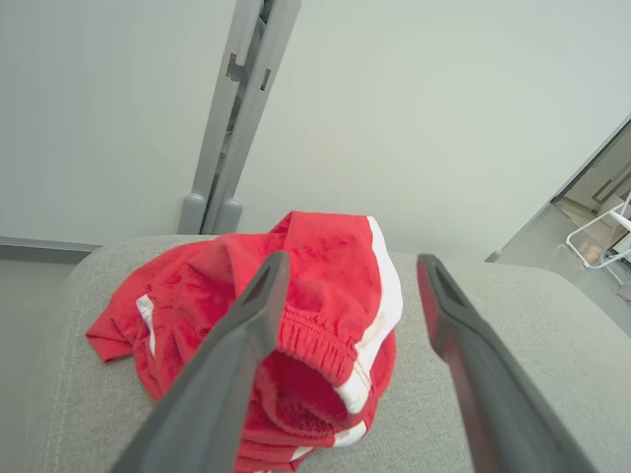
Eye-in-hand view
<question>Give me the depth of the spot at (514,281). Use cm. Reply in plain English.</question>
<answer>The camera is 66 cm from the spot at (514,281).</answer>
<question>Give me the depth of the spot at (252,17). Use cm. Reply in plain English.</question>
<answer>The camera is 47 cm from the spot at (252,17).</answer>
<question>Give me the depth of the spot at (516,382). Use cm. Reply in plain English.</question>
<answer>The camera is 6 cm from the spot at (516,382).</answer>
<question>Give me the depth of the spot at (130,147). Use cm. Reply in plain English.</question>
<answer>The camera is 55 cm from the spot at (130,147).</answer>
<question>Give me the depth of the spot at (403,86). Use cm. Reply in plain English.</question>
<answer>The camera is 60 cm from the spot at (403,86).</answer>
